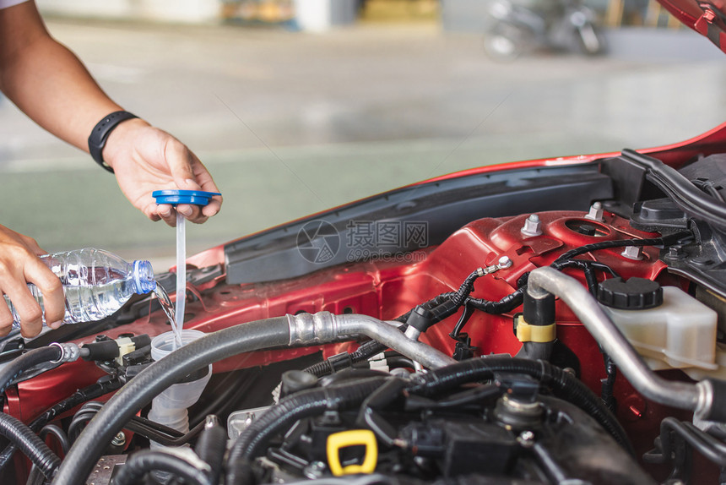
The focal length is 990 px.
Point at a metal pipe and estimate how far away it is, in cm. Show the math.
Location: (620, 343)
Edges: (533, 270), (701, 412)
Apparent size = √((701 − 533)² + (412 − 270)²) = 220 px
Actual size ≈ 17.7 cm
Distance from the camera = focal length × actual size ÷ apparent size = 990 × 17.7 ÷ 220 = 79.7 cm
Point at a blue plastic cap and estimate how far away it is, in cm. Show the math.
Location: (183, 197)
Edges: (151, 195), (221, 194)
Apparent size = √((221 − 151)² + (195 − 194)²) = 70 px
Actual size ≈ 7.1 cm
Distance from the camera = focal length × actual size ÷ apparent size = 990 × 7.1 ÷ 70 = 100.4 cm
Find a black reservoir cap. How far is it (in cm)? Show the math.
Location: (630, 293)
Edges: (598, 292), (662, 295)
Apparent size = √((662 − 598)² + (295 − 292)²) = 64 px
Actual size ≈ 5.7 cm
Distance from the camera = focal length × actual size ÷ apparent size = 990 × 5.7 ÷ 64 = 88.2 cm
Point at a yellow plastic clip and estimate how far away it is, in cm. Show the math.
Location: (352, 441)
Edges: (327, 456), (377, 446)
Apparent size = √((377 − 327)² + (456 − 446)²) = 51 px
Actual size ≈ 3.8 cm
Distance from the camera = focal length × actual size ÷ apparent size = 990 × 3.8 ÷ 51 = 73.8 cm
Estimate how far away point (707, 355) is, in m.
0.889
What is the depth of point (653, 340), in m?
0.884
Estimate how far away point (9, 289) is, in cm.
91.1
